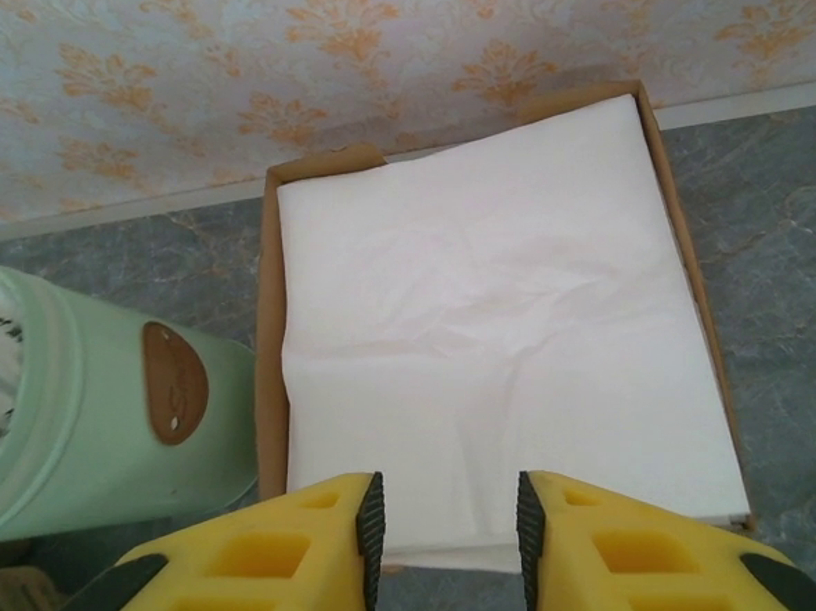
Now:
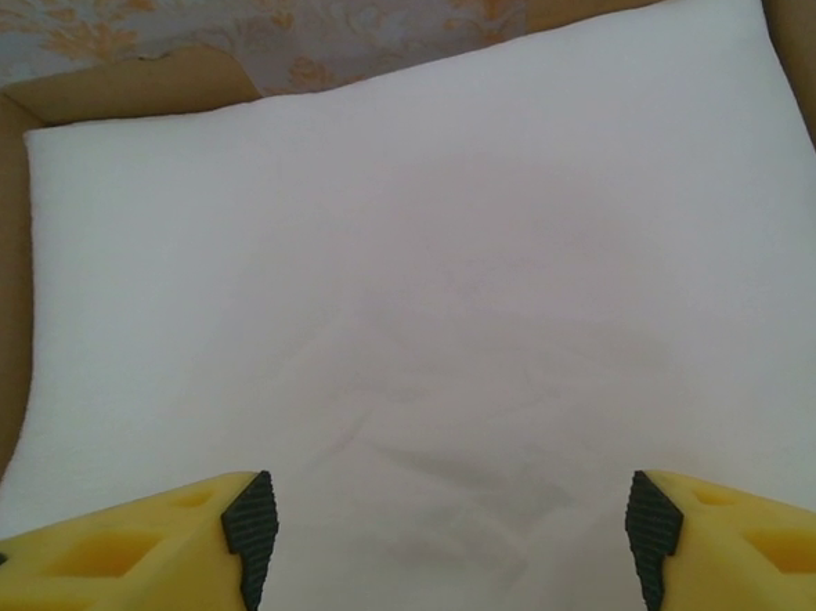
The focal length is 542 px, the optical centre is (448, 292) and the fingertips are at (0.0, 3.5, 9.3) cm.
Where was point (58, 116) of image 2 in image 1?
[290, 178]
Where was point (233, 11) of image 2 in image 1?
[366, 113]
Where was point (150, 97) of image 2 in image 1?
[333, 166]
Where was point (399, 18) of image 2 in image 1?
[457, 110]
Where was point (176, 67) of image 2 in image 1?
[348, 153]
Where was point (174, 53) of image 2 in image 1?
[348, 147]
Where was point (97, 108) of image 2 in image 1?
[308, 173]
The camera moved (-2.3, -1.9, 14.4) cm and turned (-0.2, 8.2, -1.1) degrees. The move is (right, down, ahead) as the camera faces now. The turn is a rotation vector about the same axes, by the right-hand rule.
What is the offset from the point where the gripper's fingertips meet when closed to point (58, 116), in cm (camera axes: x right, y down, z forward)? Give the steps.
Same point in image 1: (290, 178)
Lens distortion: small
Without the rotation = (290, 178) rotated by (0.2, -8.2, 1.1) degrees = (204, 166)
Disparity in x = 204 - 58 = 146 px
Pixels from centre = 204 - 448 = -244 px
Depth = (focal length * move right - pixels from centre * move ahead) / disparity = (542 * (-2.3) - (-244) * 14.4) / 146 = (-1246.6 - (-3513.6)) / 146 = 2267 / 146 = 15.5 cm
Right of the camera: about -11.3 cm
Down from the camera: about -5.1 cm
Offset = (right, down, depth) - fingertips = (-11.3, -5.1, 15.5) - (0.0, 3.5, 9.3) = (-11.3, -8.6, 6.2) cm
If I closed now, would that point be between the fingertips? no
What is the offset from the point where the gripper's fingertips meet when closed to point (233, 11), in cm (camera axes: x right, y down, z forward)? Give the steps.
Same point in image 1: (366, 113)
Lens distortion: small
Without the rotation = (366, 113) rotated by (0.2, -8.2, 1.1) degrees = (288, 103)
Disparity in y = 103 - 11 = 92 px
Pixels from centre = 103 - 292 = -189 px
Depth = (focal length * move down - pixels from centre * move ahead) / disparity = (542 * (-1.9) - (-189) * 14.4) / 92 = (-1029.8 - (-2721.6)) / 92 = 1691.8 / 92 = 18.4 cm
Right of the camera: about -7.4 cm
Down from the camera: about -9.7 cm
Offset = (right, down, depth) - fingertips = (-7.4, -9.7, 18.4) - (0.0, 3.5, 9.3) = (-7.4, -13.2, 9.1) cm
If I closed now, would that point be between the fingertips? no
